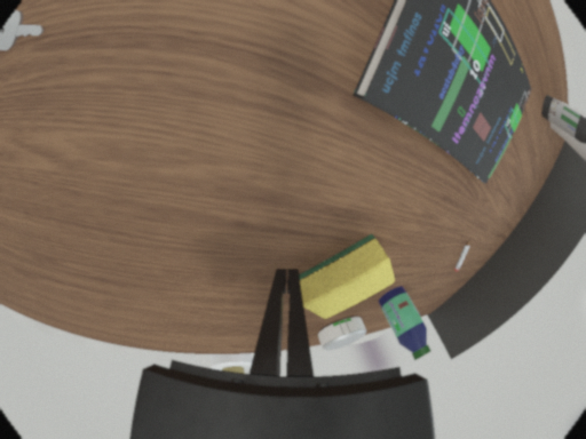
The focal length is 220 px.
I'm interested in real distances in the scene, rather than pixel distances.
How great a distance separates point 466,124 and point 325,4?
0.137m

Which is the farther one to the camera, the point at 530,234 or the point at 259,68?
the point at 530,234

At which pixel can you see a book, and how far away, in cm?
(449, 78), 9.5 cm

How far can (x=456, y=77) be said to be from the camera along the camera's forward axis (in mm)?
94

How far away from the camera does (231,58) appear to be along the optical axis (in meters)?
0.081

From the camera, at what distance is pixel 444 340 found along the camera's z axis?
0.554 m

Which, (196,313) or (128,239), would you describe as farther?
(196,313)

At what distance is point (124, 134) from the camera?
0.286 ft

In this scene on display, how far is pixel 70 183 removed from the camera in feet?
0.290

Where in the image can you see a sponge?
[346, 278]

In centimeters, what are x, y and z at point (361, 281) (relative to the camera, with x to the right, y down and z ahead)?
(6.1, 5.6, 18.2)

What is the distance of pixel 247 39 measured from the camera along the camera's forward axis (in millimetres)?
77

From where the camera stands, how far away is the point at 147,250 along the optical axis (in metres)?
0.143

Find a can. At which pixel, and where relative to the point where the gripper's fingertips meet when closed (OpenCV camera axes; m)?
[341, 333], offset (0.083, 0.154, 0.181)

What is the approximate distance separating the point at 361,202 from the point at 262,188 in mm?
80

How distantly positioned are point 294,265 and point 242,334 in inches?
6.83

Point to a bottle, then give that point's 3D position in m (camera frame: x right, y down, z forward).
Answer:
(405, 321), at (0.170, 0.155, 0.271)

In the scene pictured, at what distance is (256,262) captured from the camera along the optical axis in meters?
0.182

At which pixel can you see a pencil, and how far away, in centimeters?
(461, 255), 32.2 centimeters

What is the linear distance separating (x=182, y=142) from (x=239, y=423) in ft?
0.434

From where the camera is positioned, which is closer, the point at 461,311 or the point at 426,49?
the point at 426,49

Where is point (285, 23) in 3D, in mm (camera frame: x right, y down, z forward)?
(-4, -95, 75)
